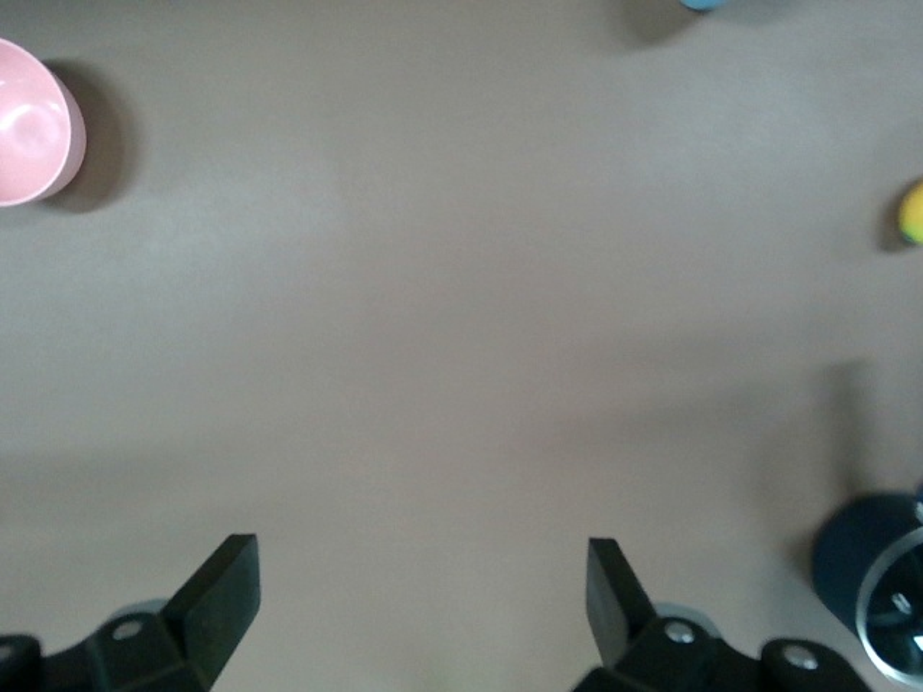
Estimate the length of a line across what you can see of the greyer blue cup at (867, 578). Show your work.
Real span ≈ 14.6 cm
Opposite edges: (867, 496), (867, 652)
Apparent span = 652 - 496 = 156 px
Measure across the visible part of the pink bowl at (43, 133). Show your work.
Real span ≈ 11.5 cm
Opposite edges: (43, 65), (43, 198)
Apparent span = 198 - 65 = 133 px
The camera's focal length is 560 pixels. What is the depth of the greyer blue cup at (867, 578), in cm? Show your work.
Depth = focal length * real span / apparent span = 560 * 14.6 / 156 = 52.4 cm
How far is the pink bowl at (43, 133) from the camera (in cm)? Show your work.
Depth = focal length * real span / apparent span = 560 * 11.5 / 133 = 48.4 cm
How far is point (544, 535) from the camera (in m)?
0.587
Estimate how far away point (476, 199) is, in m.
0.530
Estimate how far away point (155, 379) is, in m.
0.555
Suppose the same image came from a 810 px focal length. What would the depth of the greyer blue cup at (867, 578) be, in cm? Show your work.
Depth = focal length * real span / apparent span = 810 * 14.6 / 156 = 75.8 cm
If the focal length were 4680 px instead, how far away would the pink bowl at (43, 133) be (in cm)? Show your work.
Depth = focal length * real span / apparent span = 4680 * 11.5 / 133 = 404.7 cm
